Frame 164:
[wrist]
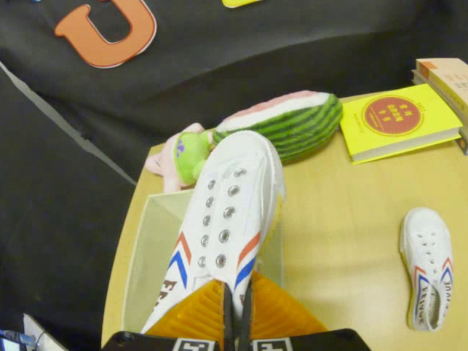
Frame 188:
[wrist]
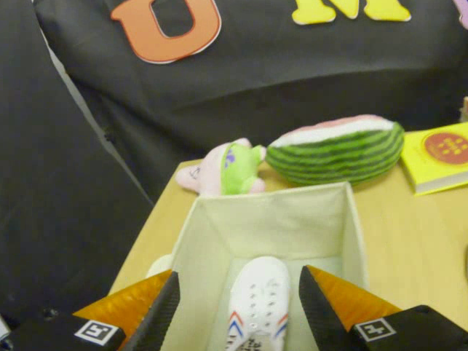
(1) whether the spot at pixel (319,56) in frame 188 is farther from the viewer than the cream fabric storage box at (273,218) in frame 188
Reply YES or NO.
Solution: YES.
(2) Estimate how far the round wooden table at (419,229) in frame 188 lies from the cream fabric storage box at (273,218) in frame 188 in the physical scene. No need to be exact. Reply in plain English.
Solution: Close to 28 cm.
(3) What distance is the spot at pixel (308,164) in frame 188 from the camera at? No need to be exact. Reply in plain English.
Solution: That's 40 cm.
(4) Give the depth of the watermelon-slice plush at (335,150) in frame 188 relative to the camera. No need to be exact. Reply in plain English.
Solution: 37 cm or so.
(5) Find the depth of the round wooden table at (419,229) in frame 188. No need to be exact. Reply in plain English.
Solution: I'd say 30 cm.
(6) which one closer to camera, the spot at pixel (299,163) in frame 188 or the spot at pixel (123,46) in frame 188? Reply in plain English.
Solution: The spot at pixel (299,163) in frame 188, by the look of it.
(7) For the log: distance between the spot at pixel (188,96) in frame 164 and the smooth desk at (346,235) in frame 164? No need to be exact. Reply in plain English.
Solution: Around 60 cm.
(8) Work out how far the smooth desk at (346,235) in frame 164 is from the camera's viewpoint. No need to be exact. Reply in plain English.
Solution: It's 36 cm away.
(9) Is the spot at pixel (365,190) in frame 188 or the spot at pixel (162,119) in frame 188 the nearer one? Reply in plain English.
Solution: The spot at pixel (365,190) in frame 188, it seems.
